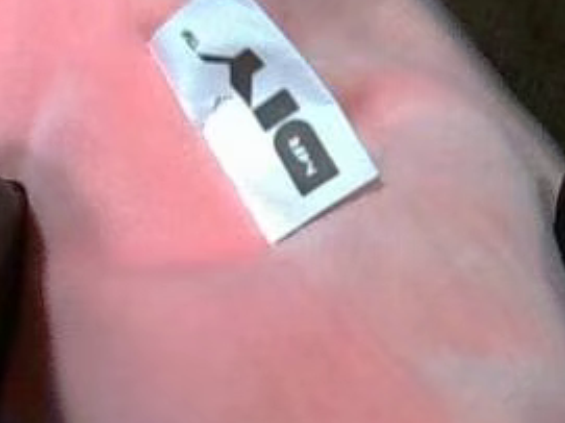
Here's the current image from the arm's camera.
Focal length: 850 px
Q1. How far away does pixel (74, 403) sit from the point where this was shot (cm)?
A1. approximately 8.6 centimetres

Q2. distance from camera to pixel (315, 82) (cm)?
A2. approximately 9.4 centimetres

Q3. Give the depth of pixel (44, 328) relative to the camera. I need it in cm.
A3. approximately 8.8 centimetres

Q4. How far does pixel (274, 53) sit from pixel (230, 84) (cm)?
A4. approximately 0.6 centimetres

Q5. the camera and pixel (274, 53) more than 14 centimetres apart?
A5. nope

